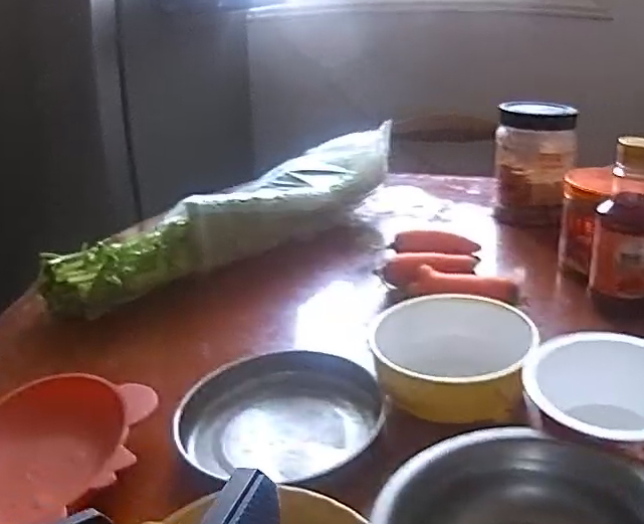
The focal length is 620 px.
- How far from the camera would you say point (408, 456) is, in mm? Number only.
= 366
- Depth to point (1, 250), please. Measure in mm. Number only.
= 1271
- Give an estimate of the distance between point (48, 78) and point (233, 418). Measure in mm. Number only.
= 910
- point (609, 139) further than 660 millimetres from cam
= Yes.
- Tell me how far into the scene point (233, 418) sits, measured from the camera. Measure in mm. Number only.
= 416
